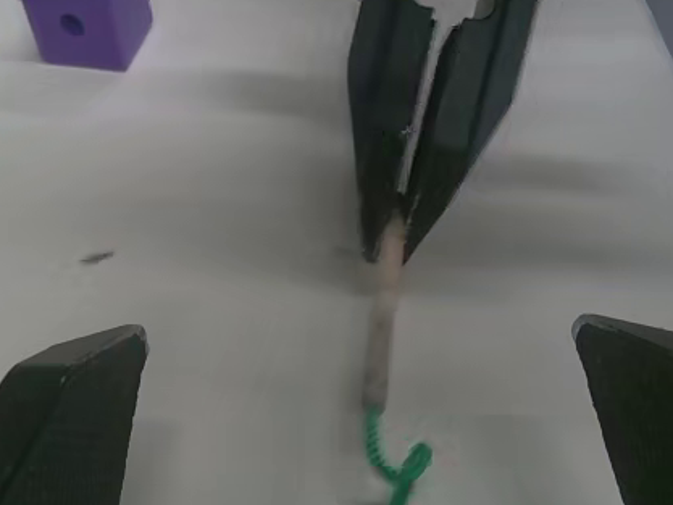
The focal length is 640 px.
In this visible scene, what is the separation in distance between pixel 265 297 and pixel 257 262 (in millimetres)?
11

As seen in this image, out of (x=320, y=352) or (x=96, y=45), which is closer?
(x=320, y=352)

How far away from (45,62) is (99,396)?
0.530 ft

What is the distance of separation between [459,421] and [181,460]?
2.18 inches

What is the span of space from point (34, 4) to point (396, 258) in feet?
0.457

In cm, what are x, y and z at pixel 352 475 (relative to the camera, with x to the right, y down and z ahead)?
(0.3, 4.3, 12.0)

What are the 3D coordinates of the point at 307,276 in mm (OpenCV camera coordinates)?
(-7, 6, 150)

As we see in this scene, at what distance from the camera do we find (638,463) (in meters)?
0.083

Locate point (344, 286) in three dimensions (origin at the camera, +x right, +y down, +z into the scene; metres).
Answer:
(0.002, 0.008, 0.148)

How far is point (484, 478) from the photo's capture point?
12.0cm

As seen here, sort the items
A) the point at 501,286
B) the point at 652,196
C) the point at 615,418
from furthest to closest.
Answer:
the point at 652,196
the point at 501,286
the point at 615,418

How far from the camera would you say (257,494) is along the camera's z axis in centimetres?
11.7

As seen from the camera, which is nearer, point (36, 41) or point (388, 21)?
point (388, 21)

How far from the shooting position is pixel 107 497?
0.079 metres

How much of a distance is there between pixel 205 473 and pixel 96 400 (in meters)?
0.047

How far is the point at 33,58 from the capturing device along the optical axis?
206mm

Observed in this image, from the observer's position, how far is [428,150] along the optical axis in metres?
0.124

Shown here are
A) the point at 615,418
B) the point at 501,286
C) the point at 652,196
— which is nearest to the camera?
the point at 615,418

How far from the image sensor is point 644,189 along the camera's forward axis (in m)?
0.175

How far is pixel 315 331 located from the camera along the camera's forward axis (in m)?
0.140

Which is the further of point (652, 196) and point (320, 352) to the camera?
point (652, 196)

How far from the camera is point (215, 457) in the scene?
12.1 centimetres
